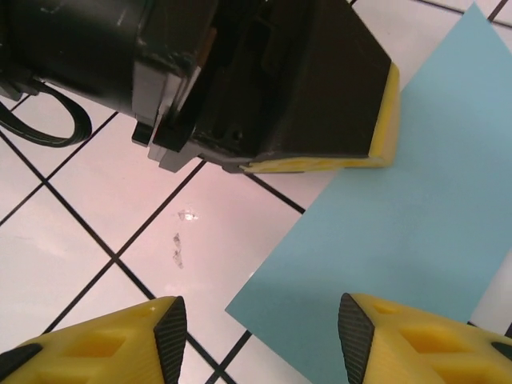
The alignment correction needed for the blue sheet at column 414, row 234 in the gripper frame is 89 mm right and 28 mm down.
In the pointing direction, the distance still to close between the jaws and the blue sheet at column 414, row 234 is 84 mm.
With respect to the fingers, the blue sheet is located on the right.
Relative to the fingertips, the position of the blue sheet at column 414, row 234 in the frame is higher.
